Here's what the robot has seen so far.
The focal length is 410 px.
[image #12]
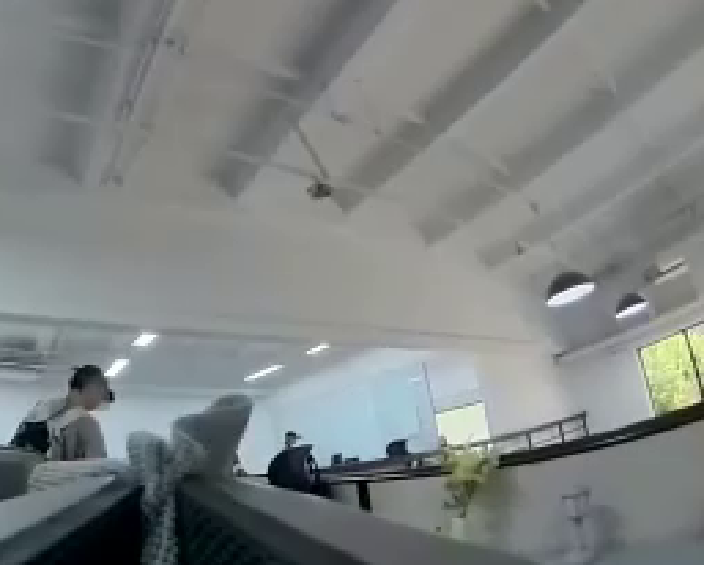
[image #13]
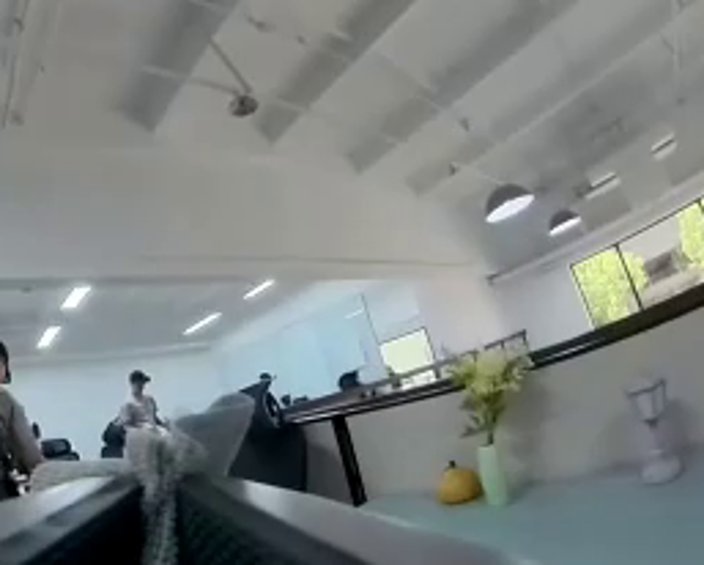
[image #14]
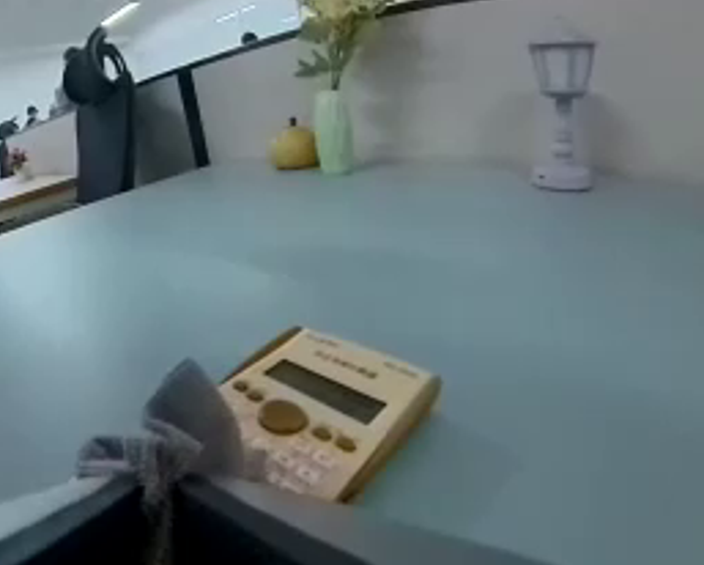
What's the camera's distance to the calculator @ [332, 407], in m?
0.17
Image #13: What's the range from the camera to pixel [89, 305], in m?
4.21
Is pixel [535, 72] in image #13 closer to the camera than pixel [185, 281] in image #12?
no
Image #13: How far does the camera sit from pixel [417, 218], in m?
6.04
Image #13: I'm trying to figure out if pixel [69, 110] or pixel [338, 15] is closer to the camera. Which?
pixel [69, 110]
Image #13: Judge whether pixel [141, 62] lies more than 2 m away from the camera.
yes
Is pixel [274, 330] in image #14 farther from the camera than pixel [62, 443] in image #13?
no
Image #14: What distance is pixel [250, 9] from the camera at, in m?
4.52
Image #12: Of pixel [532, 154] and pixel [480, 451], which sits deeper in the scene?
pixel [532, 154]
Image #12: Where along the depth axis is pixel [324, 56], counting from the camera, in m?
2.85
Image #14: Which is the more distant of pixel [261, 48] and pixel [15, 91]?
pixel [15, 91]
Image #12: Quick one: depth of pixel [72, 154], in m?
2.64
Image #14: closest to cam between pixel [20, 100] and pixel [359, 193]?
pixel [359, 193]
